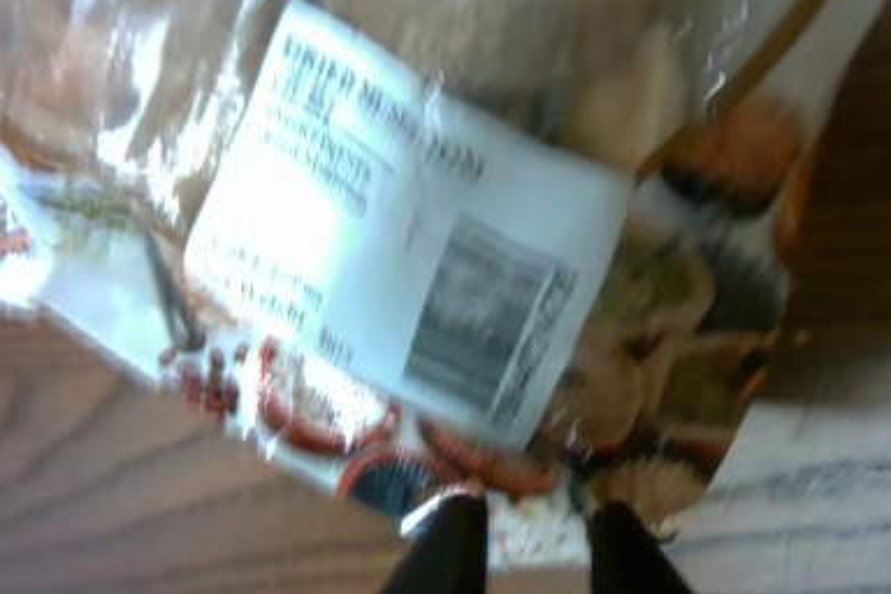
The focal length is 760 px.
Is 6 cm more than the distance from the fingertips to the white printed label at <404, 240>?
Yes

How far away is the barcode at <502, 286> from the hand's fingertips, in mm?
~35 mm

